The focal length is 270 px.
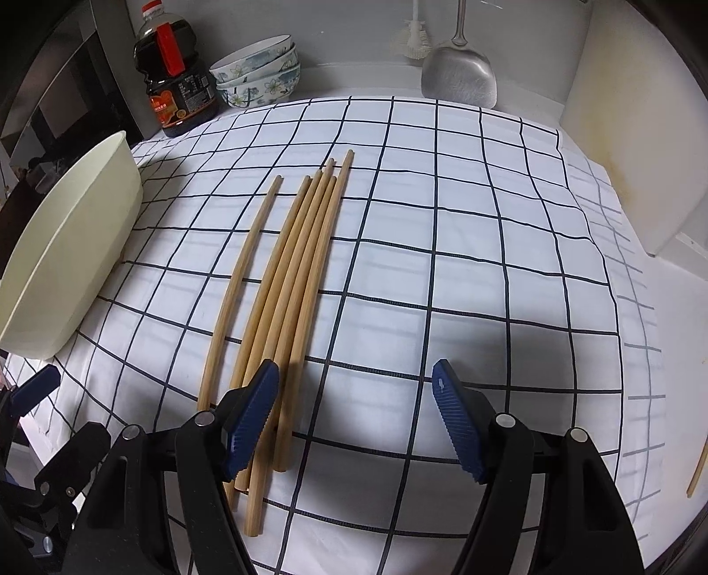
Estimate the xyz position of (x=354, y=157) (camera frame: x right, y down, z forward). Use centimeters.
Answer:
(-0.1, -12.5, 21.2)

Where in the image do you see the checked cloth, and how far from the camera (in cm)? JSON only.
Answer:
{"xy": [443, 266], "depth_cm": 15.6}

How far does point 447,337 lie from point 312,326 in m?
0.071

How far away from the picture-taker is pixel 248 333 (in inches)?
5.48

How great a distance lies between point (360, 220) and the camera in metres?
0.176

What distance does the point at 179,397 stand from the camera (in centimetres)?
12.7

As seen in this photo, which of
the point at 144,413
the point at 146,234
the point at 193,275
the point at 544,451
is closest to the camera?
the point at 544,451

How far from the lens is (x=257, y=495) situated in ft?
0.327

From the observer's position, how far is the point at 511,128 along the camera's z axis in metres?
0.209

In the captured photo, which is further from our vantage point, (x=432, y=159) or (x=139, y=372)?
(x=432, y=159)

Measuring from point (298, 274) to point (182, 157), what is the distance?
26.2cm

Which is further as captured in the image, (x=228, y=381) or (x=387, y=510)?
(x=228, y=381)

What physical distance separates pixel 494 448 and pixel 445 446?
0.173 ft

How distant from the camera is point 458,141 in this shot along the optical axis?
0.216m

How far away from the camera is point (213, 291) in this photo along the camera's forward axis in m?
0.158

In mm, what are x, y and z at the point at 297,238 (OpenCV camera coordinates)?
(-37, -40, 168)

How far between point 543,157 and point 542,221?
0.104m

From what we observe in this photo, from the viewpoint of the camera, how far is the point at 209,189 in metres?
0.209
